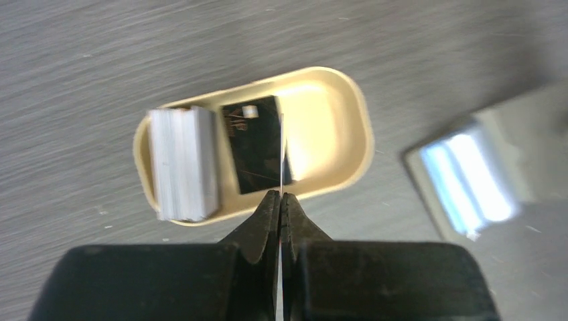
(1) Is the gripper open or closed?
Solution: The gripper looks closed, with its two black fingers together.
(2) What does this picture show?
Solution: A black gripper is above a grey wood-grain surface with a cream tray holding a white block-like object and a flat black item, and a blurry grey box-like object with a bright white and blue part is at the right.
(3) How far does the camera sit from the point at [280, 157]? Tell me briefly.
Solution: It's about 27.2 centimeters away.
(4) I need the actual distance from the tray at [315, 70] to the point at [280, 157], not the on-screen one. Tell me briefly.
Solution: It's about 8.4 centimeters.
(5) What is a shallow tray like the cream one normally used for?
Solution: It is normally used for holding or carrying small items.
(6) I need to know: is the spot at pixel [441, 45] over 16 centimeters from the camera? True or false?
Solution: true
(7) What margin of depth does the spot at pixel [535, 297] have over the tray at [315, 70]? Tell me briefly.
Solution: 4.7 centimeters more distance.
